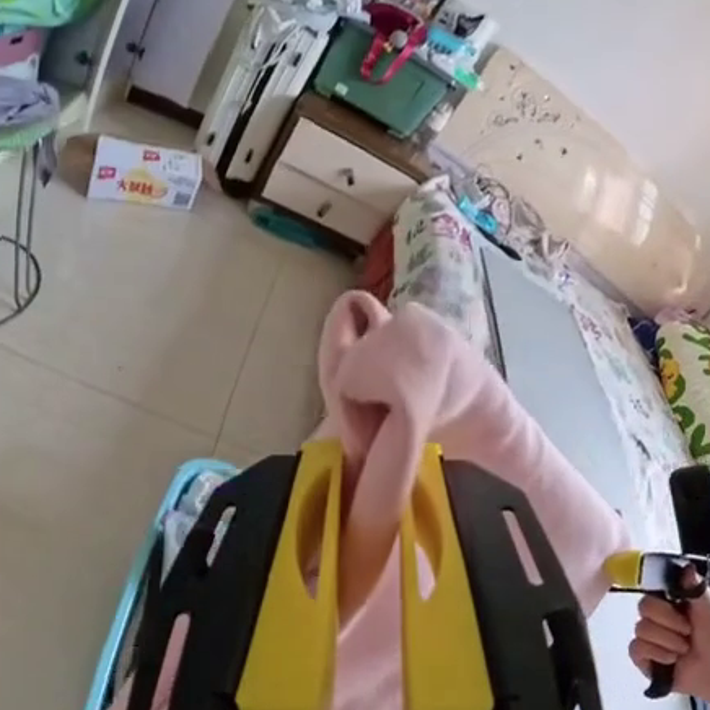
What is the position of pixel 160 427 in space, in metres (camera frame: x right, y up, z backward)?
(-0.505, -0.174, -1.115)

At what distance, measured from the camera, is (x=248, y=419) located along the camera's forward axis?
4.176ft

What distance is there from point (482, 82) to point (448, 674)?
249.7cm

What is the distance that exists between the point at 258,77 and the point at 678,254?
2611mm

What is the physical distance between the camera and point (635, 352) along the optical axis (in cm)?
206.7

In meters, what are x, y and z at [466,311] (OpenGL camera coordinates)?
(0.305, 0.123, -1.243)

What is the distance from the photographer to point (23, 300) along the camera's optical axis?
1.142 meters

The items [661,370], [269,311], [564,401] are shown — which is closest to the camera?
[564,401]

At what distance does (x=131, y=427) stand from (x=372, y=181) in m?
1.332

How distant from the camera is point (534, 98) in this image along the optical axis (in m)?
2.065

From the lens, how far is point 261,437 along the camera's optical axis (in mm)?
1254

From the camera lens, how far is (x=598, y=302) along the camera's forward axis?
2.216 metres

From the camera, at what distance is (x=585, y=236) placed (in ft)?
8.102

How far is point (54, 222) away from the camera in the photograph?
4.609ft

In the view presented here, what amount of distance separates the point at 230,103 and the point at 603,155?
6.255 ft

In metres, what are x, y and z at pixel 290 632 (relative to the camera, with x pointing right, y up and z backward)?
(-0.011, -0.045, -0.066)

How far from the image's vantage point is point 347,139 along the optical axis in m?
1.735

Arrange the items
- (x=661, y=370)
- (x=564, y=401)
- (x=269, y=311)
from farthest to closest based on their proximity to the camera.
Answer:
(x=661, y=370) → (x=269, y=311) → (x=564, y=401)

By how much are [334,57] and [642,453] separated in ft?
6.308

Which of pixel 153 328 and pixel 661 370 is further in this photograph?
pixel 661 370

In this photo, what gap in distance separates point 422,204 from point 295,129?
579 mm

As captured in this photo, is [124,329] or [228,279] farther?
[228,279]
